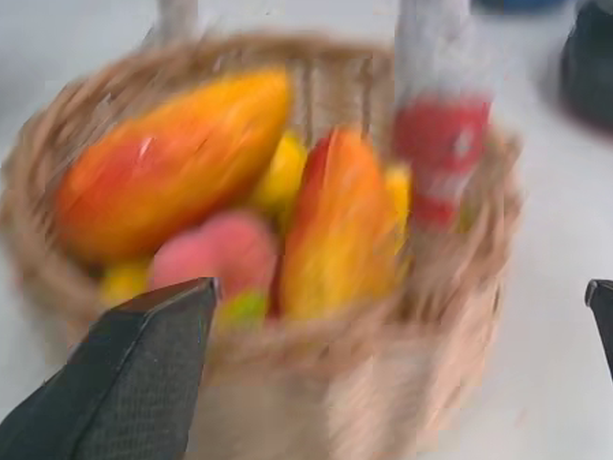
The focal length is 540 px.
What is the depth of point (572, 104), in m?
0.453
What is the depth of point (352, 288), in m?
0.179
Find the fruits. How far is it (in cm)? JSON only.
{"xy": [182, 160], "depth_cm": 20.3}
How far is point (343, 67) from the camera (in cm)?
28.0
